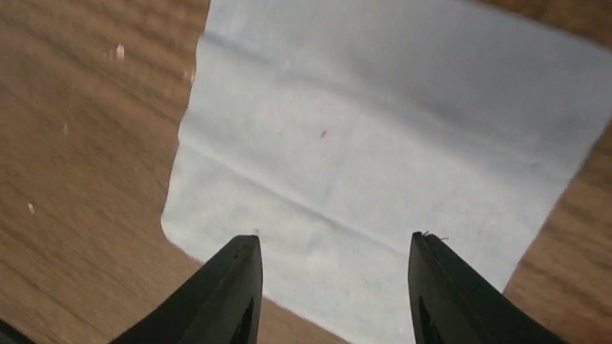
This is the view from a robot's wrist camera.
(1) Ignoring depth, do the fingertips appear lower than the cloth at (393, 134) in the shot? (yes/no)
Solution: Yes.
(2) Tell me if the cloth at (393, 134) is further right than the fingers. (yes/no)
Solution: yes
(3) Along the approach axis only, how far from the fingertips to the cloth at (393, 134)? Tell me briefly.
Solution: Approx. 5.1 centimeters.
